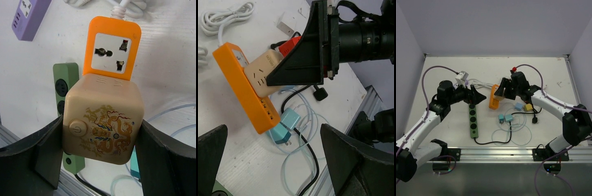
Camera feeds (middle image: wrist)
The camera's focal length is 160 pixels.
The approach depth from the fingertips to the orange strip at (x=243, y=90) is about 10 cm.
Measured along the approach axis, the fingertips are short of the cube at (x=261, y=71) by 11 cm.
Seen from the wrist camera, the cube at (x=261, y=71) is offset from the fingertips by 2 cm to the left.
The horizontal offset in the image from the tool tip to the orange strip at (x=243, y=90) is 5 cm to the left.
